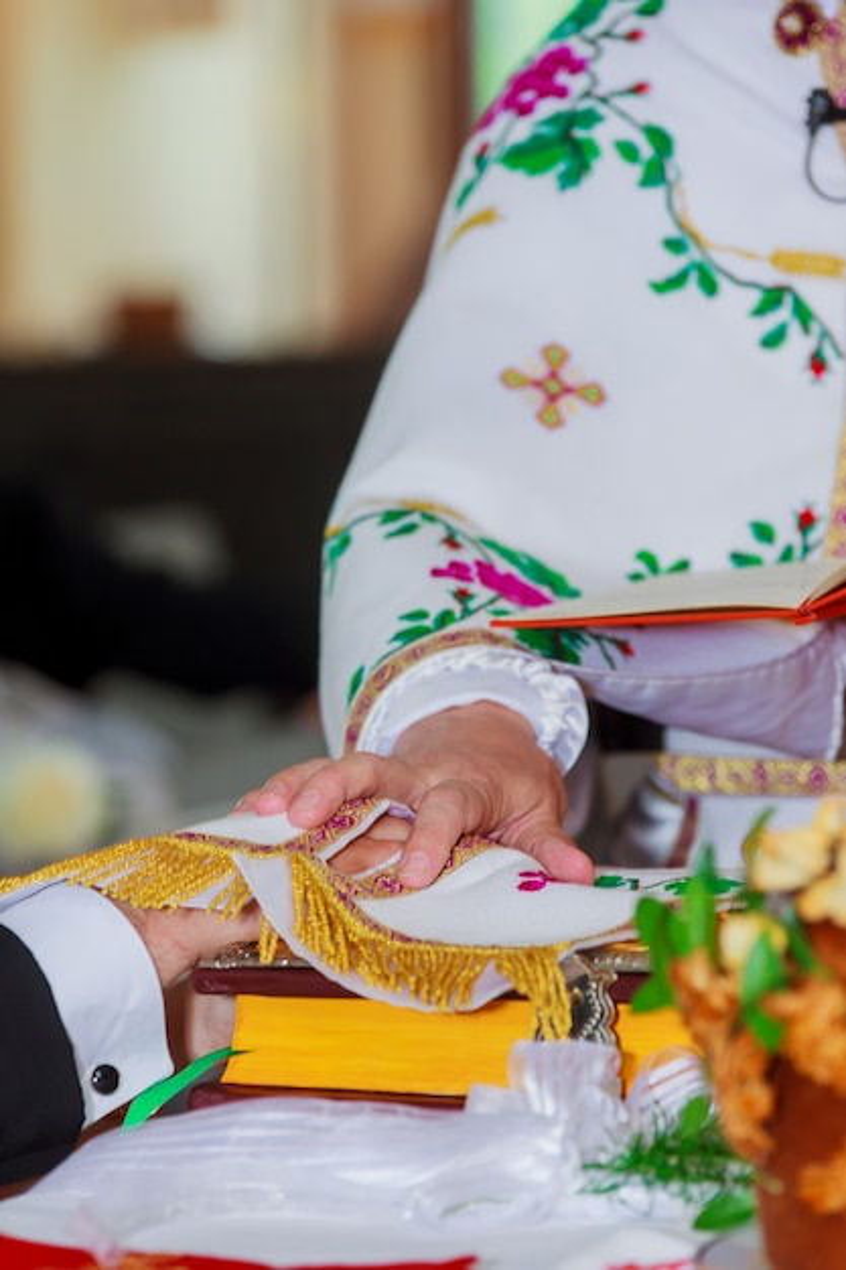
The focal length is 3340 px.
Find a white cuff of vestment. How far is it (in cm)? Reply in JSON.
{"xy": [489, 686], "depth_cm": 171.6}
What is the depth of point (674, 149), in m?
2.016
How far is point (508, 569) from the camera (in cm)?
187.3
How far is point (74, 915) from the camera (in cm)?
149.4
